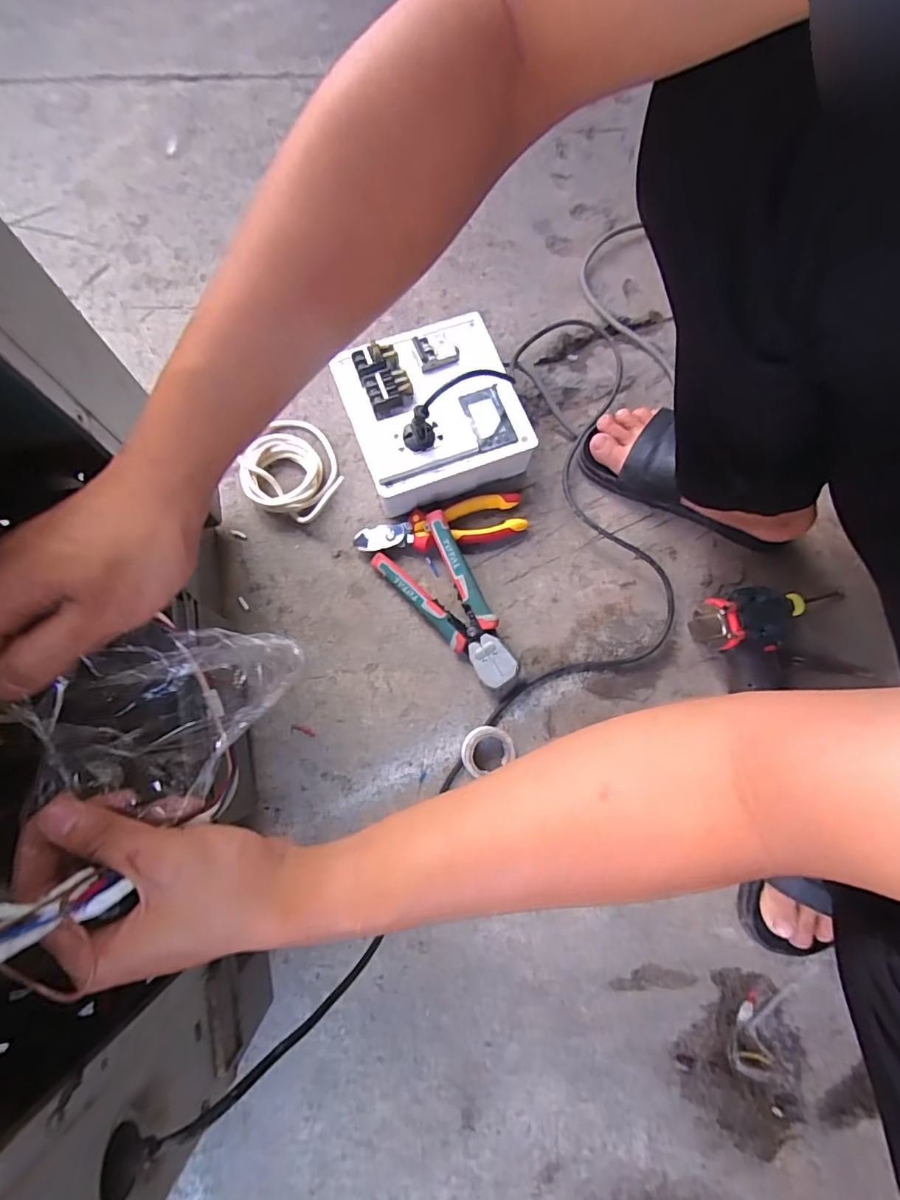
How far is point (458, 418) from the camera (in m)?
0.550
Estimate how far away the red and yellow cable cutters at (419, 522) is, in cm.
60.9
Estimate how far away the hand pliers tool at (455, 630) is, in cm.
58.1
